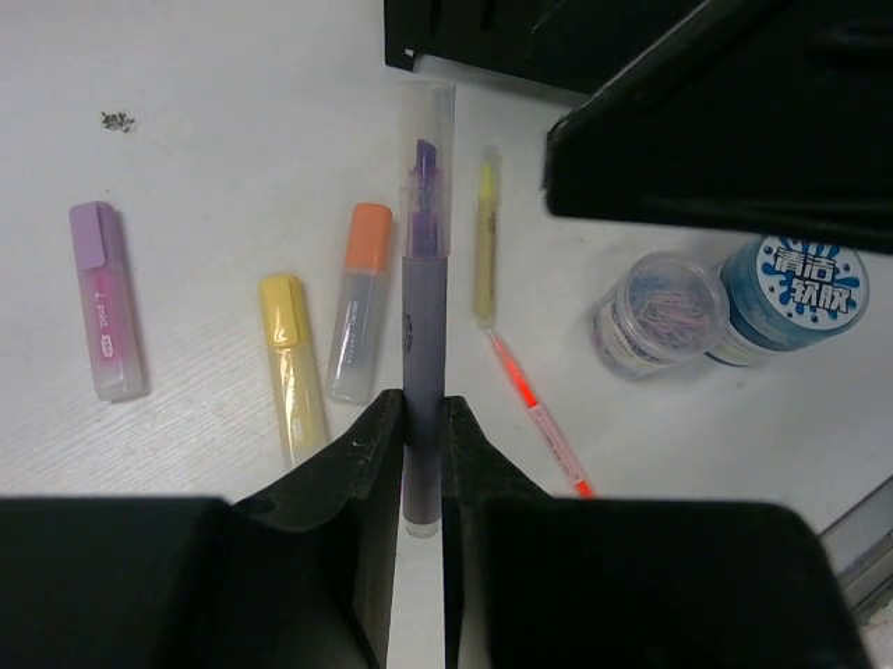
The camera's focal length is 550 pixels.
Question: If my eyes are on the pink highlighter at column 103, row 293 and I'm where the camera is, should I glance left or right to spot the yellow highlighter at column 286, row 324?
Answer: Right

Question: Starting at the yellow highlighter at column 286, row 324 in the picture, which horizontal direction leads away from the pink highlighter at column 103, row 293, right or left?
Answer: Right

